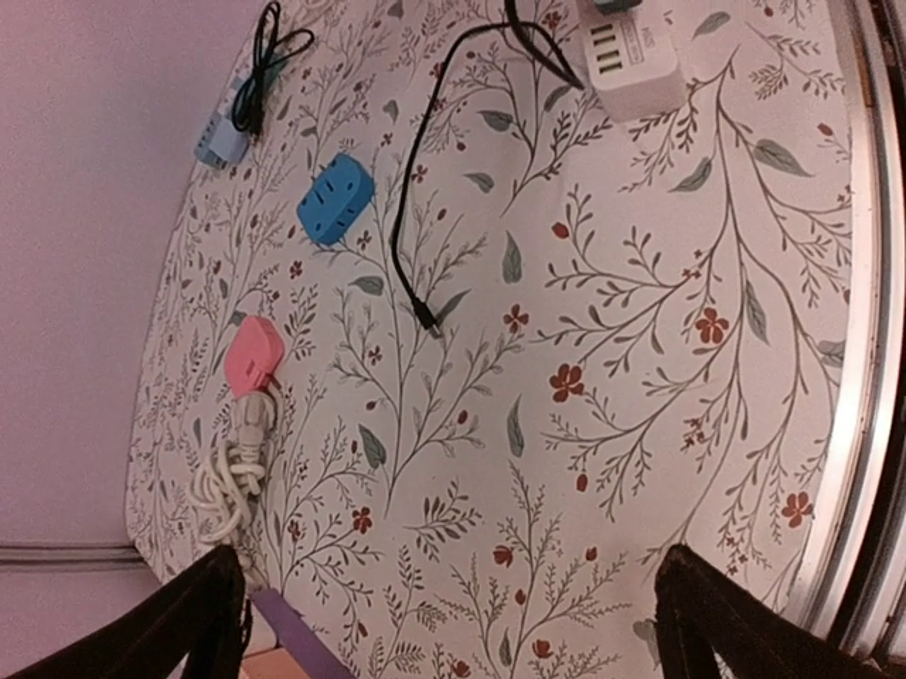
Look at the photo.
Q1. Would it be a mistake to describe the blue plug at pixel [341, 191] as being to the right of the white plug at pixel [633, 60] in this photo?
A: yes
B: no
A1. A: yes

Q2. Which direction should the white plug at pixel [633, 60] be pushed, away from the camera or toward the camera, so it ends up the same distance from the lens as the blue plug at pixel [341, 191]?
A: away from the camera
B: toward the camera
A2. A: away from the camera

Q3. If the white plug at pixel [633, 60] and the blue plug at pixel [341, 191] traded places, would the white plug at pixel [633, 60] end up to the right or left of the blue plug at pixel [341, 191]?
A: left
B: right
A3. A: left

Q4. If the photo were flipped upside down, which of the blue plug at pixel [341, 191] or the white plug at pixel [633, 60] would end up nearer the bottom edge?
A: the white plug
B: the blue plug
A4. A: the white plug

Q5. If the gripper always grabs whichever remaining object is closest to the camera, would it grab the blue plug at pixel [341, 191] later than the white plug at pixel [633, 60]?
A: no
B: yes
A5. B: yes

